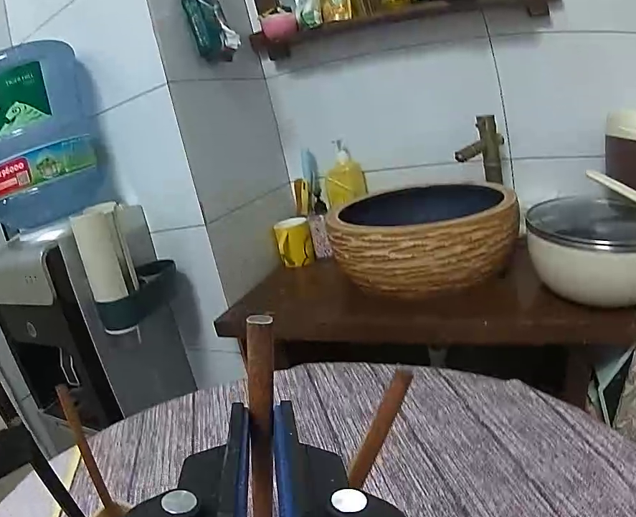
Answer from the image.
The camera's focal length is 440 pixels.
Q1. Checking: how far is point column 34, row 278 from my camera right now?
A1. 678 millimetres

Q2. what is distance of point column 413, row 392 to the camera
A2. 517 millimetres

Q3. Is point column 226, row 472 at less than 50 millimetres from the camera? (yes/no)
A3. No

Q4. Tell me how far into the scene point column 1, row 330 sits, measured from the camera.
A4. 841 millimetres

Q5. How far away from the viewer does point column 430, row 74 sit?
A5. 960 millimetres

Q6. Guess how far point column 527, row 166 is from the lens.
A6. 951 millimetres

